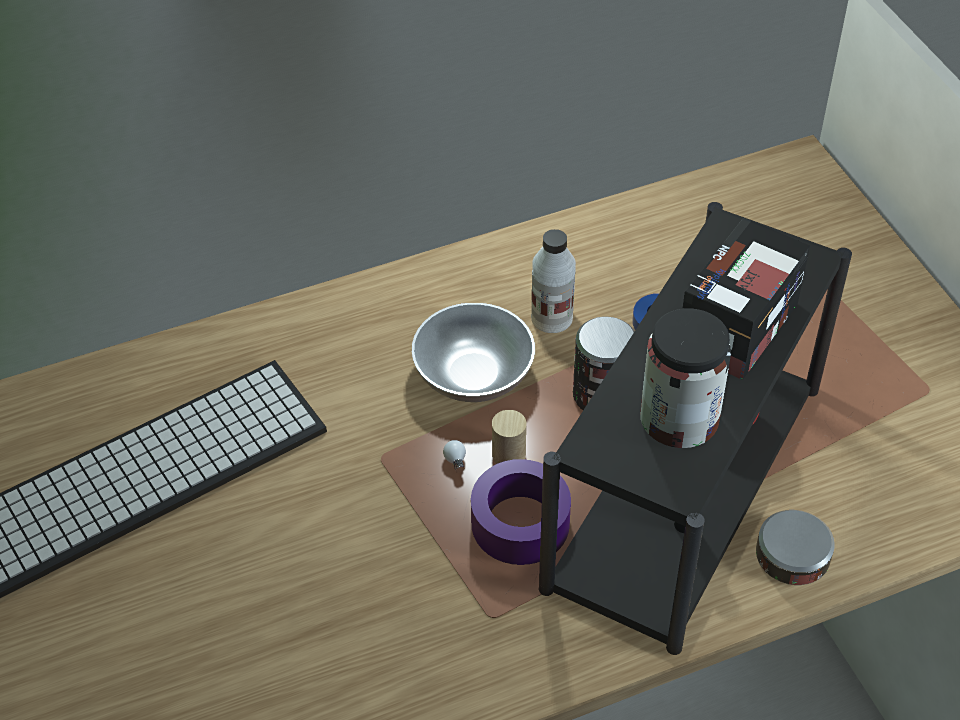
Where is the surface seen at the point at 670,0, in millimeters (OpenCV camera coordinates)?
(492, -928, 4023)

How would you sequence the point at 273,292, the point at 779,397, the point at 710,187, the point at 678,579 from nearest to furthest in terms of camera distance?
the point at 678,579
the point at 779,397
the point at 710,187
the point at 273,292

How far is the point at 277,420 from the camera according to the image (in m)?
1.906

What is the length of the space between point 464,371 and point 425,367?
52 millimetres

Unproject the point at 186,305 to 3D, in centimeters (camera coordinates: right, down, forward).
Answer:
(-62.9, -11.7, 334.1)

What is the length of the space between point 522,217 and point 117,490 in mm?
1814

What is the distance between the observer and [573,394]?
6.338ft

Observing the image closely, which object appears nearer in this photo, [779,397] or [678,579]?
[678,579]

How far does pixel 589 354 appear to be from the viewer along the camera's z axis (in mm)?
1844

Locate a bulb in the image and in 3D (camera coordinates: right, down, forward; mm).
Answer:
(455, 454), at (-29, 113, 1857)

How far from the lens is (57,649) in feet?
5.634

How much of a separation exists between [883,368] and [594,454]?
0.561 m

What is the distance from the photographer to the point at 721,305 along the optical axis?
158.5 cm

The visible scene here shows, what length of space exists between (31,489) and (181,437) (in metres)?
0.184

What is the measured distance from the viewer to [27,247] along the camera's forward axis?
3.459 m

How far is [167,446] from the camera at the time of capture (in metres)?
1.878

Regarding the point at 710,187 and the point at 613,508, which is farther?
the point at 710,187

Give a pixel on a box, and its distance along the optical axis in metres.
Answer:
[750, 288], 1.600 metres

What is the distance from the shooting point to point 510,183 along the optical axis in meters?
3.580
